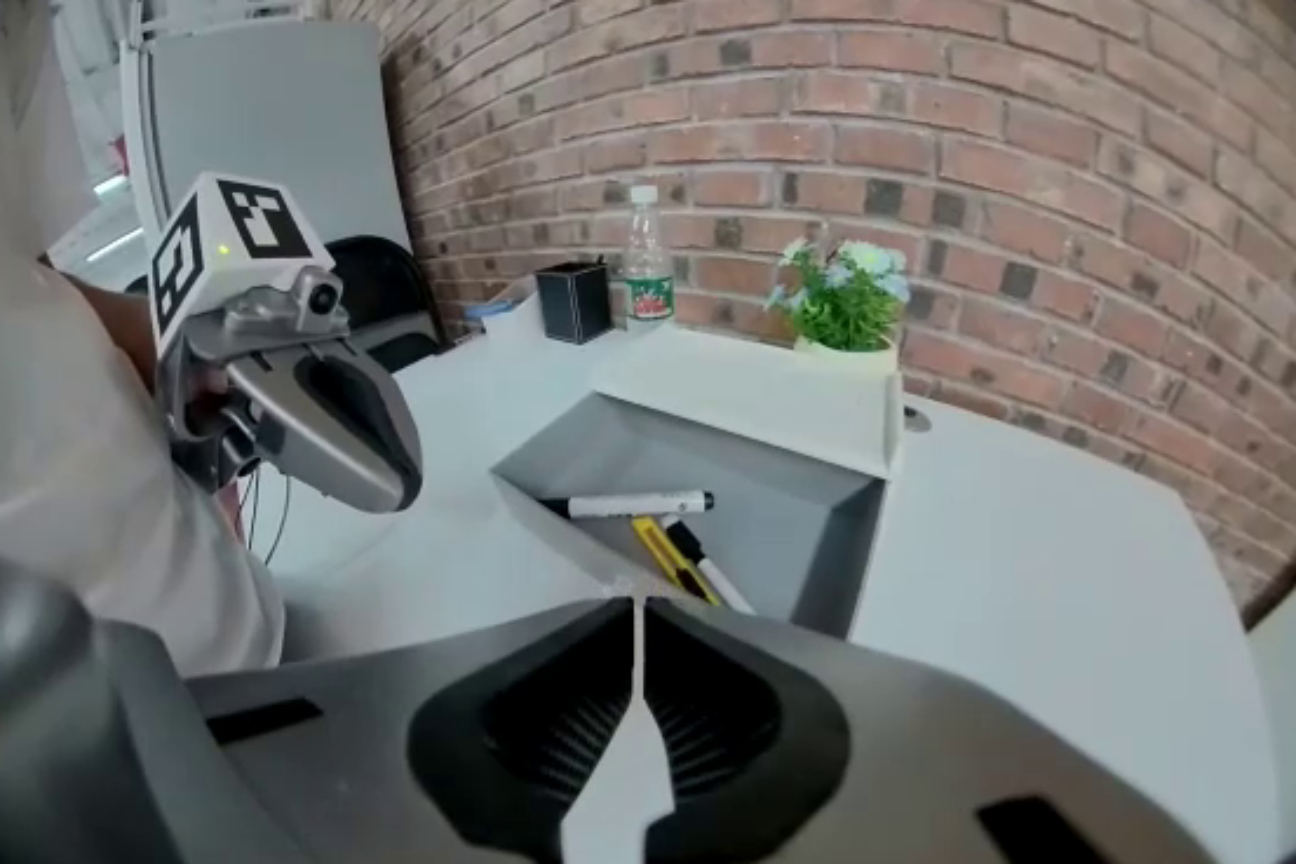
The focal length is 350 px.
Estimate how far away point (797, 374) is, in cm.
29.8
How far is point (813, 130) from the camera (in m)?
0.309
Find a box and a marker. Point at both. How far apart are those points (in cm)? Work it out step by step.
Box: pixel (574, 287), depth ≈ 50.6 cm
Marker: pixel (667, 501), depth ≈ 25.7 cm
Difference in the image plane ≈ 30.0 cm
Depth difference = 50.6 − 25.7 = 24.9 cm
Straight-line distance = √(difference in the image plane² + depth difference²) = √(30.0² + 24.9²) = 39.0 cm
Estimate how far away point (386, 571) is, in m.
0.235
